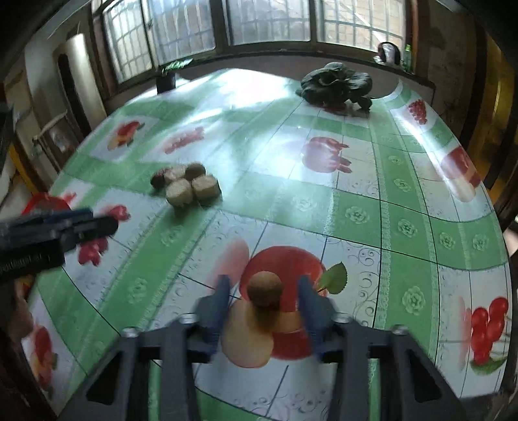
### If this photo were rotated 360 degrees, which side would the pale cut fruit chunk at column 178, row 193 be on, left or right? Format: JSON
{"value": "left"}

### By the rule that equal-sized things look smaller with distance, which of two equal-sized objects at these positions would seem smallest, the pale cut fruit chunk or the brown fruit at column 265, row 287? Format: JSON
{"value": "the pale cut fruit chunk"}

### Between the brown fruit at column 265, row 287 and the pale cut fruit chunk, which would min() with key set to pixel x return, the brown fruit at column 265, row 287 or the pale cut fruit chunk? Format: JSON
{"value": "the pale cut fruit chunk"}

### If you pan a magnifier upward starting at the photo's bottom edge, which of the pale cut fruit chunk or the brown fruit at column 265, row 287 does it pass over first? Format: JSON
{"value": "the brown fruit"}

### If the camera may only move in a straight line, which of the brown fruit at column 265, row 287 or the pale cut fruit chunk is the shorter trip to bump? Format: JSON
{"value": "the brown fruit"}

